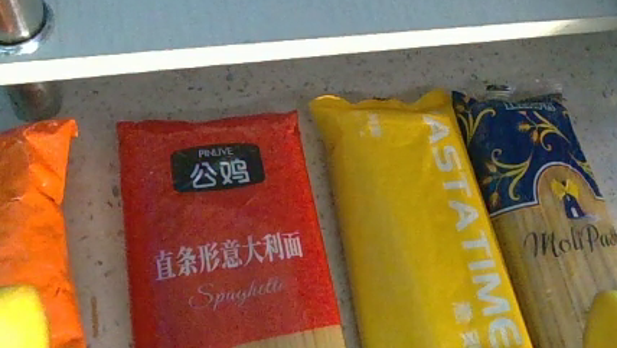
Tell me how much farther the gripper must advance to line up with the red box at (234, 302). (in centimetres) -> 9.8 centimetres
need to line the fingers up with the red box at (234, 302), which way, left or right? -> left
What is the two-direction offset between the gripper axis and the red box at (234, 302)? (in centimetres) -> left by 3.2 centimetres, then down by 9.6 centimetres
